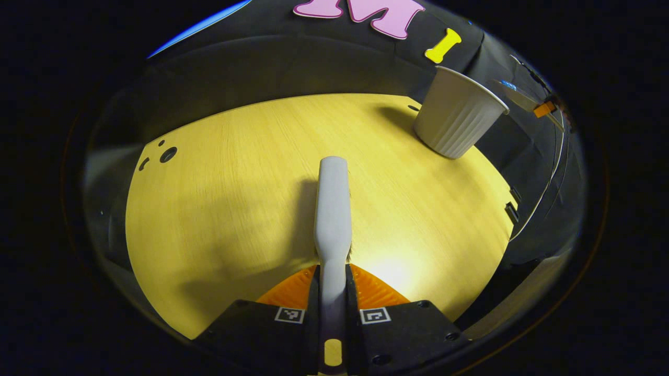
How much farther from the camera is the surface at (303,129) than the surface at (194,163)? Close to 10.4 cm.
Find out if the surface at (302,105) is farther than 80 cm from the camera No.
How far off is the surface at (383,191) from whoever took this picture? Roughly 28.2 cm from the viewpoint.
From the viewpoint of this shot, is the surface at (333,142) under 24 cm away? No.
depth from camera for the surface at (212,166) Depth: 24.6 cm.
In this picture, how far from the camera is the surface at (259,75)? It's 29.5 cm away.
